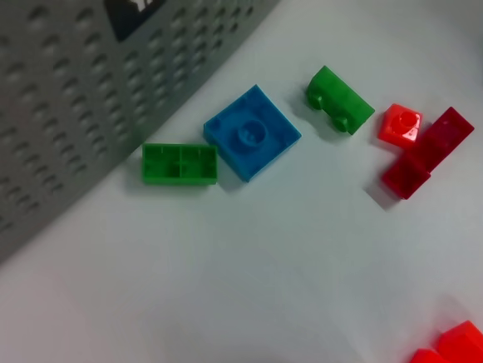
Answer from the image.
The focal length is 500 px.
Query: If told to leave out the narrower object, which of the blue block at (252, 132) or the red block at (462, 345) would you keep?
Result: The blue block
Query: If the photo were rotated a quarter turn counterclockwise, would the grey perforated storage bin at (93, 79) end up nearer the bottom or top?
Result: Bottom
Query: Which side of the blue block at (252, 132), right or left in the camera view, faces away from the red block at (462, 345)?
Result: Left
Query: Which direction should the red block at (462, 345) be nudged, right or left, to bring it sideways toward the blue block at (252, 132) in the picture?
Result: Left
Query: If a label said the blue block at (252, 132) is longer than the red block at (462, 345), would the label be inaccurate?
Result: No
